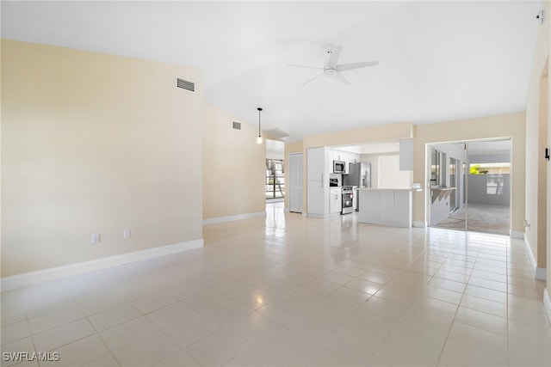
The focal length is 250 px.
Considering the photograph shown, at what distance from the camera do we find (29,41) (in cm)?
297

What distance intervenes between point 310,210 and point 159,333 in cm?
669

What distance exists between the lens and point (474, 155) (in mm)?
8852

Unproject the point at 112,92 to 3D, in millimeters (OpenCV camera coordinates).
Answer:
(-2322, -1299, 3561)

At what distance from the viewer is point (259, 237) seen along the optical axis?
5.27 m

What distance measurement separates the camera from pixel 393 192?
6.57 metres

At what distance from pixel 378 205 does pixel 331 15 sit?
5.14 meters

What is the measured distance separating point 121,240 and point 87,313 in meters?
1.53

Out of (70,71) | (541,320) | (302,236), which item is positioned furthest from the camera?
(302,236)

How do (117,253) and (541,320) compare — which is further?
(117,253)

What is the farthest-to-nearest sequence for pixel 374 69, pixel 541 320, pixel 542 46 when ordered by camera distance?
pixel 374 69, pixel 542 46, pixel 541 320

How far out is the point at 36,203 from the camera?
9.87ft

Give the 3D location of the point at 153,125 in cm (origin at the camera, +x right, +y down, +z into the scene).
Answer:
(-194, -92, 398)

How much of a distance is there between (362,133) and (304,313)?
5813mm

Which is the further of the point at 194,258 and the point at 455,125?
the point at 455,125

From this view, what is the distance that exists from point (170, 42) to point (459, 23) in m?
3.75

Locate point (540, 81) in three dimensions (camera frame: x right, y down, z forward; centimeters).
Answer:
(308, -119, 291)

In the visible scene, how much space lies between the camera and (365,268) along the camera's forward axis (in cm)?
340

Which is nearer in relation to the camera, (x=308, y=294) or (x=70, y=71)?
(x=308, y=294)

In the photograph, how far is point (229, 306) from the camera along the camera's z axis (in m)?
2.38

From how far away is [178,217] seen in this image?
14.1 ft

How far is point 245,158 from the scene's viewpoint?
7828 mm

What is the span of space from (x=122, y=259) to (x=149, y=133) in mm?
1929
